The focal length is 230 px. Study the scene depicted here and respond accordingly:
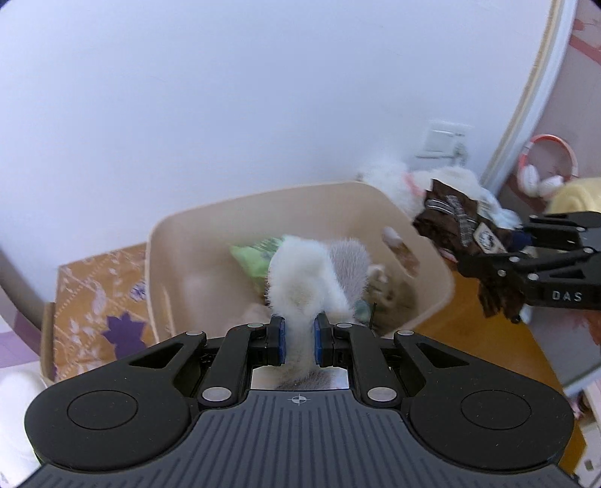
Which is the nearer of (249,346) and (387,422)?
(387,422)

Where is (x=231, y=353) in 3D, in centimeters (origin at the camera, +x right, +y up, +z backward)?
(-2.4, -3.6, -7.4)

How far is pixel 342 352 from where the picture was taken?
0.09 m

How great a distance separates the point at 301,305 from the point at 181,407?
8.6 cm

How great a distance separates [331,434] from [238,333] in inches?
2.38

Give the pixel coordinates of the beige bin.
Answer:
[169, 240]

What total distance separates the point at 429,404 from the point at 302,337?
0.260ft

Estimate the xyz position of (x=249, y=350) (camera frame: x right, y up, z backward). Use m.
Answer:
(-0.020, -0.039, -0.085)

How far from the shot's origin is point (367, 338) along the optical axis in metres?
0.09

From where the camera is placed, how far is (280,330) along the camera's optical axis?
102 mm

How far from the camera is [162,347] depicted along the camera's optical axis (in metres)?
0.07

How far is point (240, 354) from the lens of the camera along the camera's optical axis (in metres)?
0.07

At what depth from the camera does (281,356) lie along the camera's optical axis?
92mm

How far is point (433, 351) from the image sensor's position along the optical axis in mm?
72

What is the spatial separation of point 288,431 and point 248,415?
0.01 meters

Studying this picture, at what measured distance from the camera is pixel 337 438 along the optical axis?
0.129 feet

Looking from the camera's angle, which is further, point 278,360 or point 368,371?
point 278,360

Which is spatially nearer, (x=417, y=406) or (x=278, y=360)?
(x=417, y=406)
